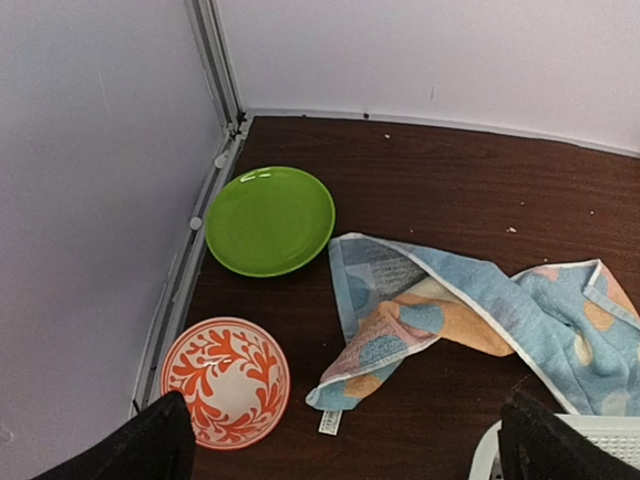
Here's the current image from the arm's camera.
With the least rotation, the arm should get the light blue spotted towel at (566, 316) off the edge of the image. Should the camera yaw left or right?
A) right
B) left
Answer: B
If I add a logo on one half, which half makes it overlap the part of the light blue spotted towel at (566, 316), left or right?
A) right
B) left
Answer: A
